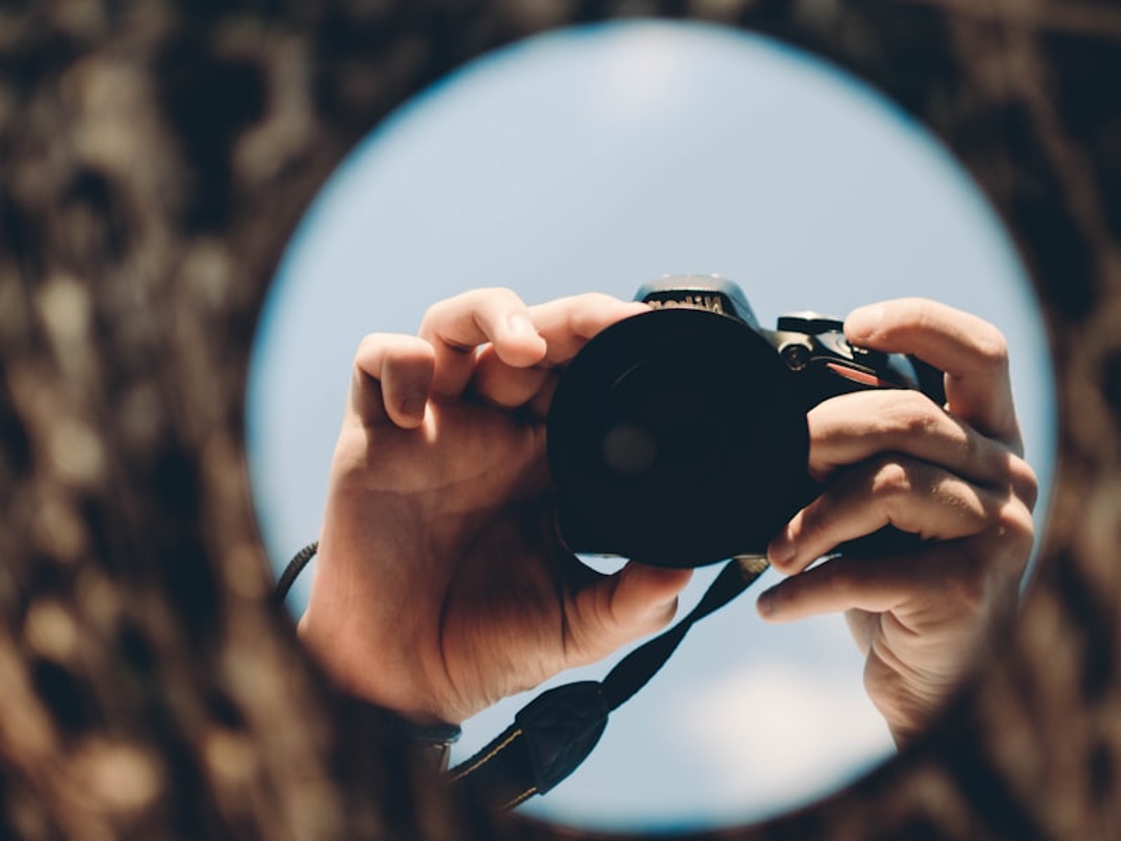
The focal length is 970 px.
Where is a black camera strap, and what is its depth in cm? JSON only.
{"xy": [572, 704], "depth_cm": 32.0}
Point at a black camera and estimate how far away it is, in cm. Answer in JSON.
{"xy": [699, 425], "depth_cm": 28.1}
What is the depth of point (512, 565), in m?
0.35
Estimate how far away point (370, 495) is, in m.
0.33
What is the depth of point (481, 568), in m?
0.34
